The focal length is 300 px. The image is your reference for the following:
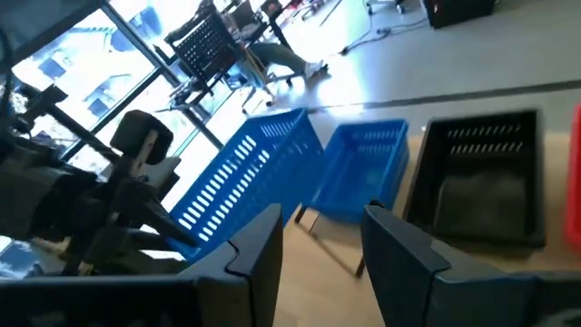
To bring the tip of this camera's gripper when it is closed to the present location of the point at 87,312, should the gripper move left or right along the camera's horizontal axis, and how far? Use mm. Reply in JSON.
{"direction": "left", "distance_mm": 36}

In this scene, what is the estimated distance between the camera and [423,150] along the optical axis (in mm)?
347

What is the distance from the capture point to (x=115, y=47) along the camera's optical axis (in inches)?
126.11

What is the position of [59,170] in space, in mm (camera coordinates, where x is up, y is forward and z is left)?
(-4, 229, 185)

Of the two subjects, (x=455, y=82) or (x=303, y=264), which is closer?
(x=303, y=264)

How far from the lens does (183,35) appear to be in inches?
86.42

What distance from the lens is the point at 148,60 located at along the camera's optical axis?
3409mm

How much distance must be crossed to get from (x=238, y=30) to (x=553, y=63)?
2.377 metres

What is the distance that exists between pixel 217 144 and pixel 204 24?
42.58 inches

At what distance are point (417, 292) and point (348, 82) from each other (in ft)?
9.758

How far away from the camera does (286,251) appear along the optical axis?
63.6 centimetres

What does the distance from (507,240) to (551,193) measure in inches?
4.42

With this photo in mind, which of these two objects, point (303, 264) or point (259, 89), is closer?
point (303, 264)

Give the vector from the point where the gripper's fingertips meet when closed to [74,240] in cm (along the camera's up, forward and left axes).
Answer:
(-4.2, 12.4, 18.7)

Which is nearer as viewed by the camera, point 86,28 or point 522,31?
point 522,31

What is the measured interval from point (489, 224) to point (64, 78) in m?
3.855

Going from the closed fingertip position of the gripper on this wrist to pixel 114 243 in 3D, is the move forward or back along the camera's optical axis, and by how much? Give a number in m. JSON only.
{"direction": "forward", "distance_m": 0.141}

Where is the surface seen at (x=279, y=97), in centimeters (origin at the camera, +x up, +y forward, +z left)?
(78.9, 346.1, 18.4)

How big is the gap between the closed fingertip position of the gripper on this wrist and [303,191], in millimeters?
309

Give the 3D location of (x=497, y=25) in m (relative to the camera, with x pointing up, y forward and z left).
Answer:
(1.090, 2.283, -1.588)

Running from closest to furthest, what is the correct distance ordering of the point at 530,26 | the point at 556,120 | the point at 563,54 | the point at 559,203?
the point at 559,203
the point at 556,120
the point at 563,54
the point at 530,26

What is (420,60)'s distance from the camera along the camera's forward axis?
8.214 feet

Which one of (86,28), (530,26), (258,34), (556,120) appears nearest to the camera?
(556,120)

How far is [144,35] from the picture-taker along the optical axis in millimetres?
3319

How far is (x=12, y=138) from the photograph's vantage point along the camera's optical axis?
0.221 meters

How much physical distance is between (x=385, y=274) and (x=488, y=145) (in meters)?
0.342

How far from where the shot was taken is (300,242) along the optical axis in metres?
0.632
